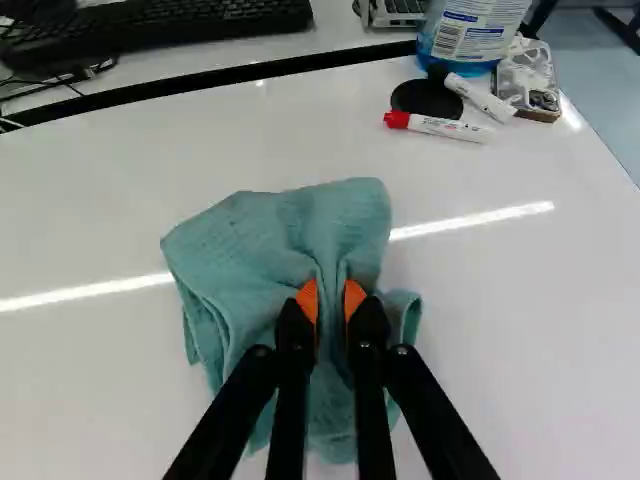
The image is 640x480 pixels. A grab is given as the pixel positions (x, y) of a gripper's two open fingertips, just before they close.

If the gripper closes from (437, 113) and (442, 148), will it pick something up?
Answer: Yes

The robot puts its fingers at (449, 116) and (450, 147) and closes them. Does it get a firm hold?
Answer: Yes

